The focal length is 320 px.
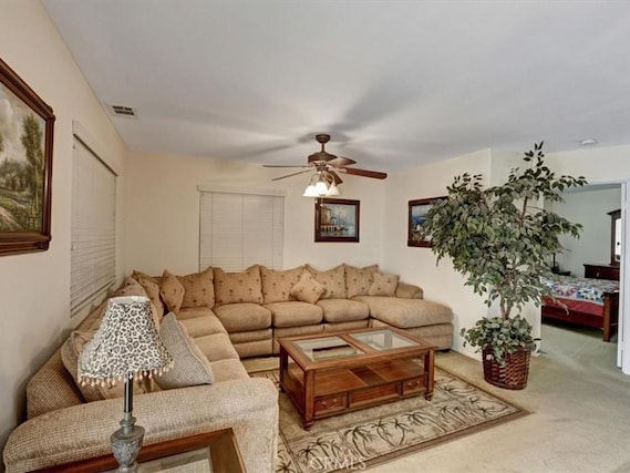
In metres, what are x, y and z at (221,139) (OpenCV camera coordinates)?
(-1.03, -1.08, 3.55)

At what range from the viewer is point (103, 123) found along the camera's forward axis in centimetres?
281

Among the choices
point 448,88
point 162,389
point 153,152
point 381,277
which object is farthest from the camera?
point 381,277

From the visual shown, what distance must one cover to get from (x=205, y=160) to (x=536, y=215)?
160 inches

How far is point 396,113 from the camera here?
274 cm

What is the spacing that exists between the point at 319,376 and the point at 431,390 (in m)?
0.99

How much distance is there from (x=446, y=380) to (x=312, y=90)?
2994 mm

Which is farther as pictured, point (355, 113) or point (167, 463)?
point (355, 113)

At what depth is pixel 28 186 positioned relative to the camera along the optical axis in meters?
1.41

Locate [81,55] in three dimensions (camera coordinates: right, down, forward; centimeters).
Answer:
(-142, -110, 195)

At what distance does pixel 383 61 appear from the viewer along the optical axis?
193cm

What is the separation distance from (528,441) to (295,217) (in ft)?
12.4

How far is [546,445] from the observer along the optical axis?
7.17ft

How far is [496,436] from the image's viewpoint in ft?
7.51

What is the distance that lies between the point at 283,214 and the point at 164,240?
1.73 metres

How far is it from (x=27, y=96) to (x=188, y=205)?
311 cm

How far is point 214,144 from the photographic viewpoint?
3779 mm

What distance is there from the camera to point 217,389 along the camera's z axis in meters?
1.57

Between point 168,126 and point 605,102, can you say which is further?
point 168,126

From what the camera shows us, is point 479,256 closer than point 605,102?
No

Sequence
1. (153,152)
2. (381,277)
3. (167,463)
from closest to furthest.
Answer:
(167,463)
(153,152)
(381,277)

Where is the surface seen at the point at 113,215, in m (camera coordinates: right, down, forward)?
(-2.11, -0.22, 3.36)

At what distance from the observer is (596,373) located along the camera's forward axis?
3.38 meters
